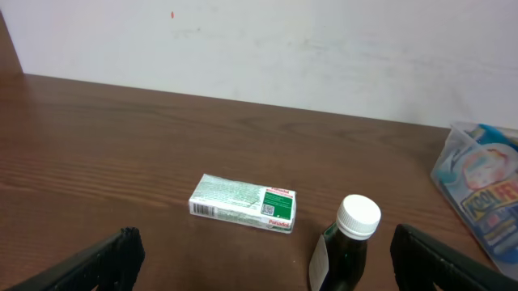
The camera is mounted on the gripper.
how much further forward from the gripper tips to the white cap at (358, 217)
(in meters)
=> 0.081
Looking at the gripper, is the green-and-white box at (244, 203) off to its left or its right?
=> left
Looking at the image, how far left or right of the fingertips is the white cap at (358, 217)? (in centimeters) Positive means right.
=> 7.3
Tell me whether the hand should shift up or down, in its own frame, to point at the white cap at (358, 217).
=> down
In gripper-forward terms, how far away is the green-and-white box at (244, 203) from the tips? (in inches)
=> 6.9
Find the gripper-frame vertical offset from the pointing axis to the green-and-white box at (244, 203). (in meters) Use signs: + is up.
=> -0.122
